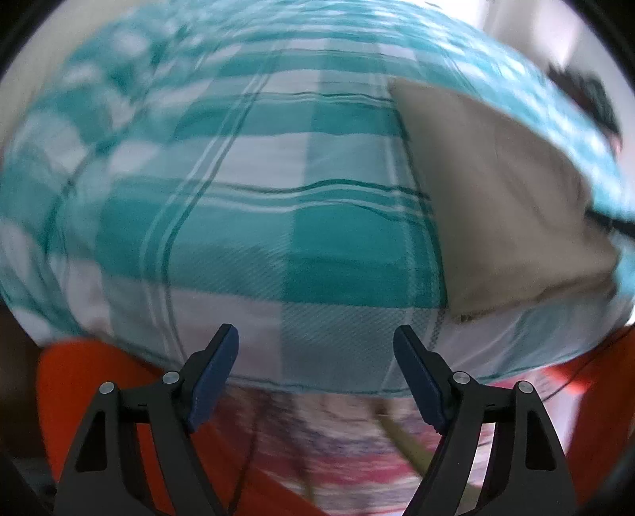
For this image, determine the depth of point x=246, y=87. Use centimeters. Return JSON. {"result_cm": 27.8}
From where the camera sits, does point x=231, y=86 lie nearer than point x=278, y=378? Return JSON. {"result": false}
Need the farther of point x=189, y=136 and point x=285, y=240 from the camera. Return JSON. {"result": "point x=189, y=136"}
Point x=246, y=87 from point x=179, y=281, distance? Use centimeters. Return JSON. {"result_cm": 29.8}
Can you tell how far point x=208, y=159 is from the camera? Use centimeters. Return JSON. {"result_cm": 21.0}
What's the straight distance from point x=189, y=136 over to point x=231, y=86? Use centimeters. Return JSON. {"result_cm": 12.6}
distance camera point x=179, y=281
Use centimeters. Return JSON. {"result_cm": 14.2}
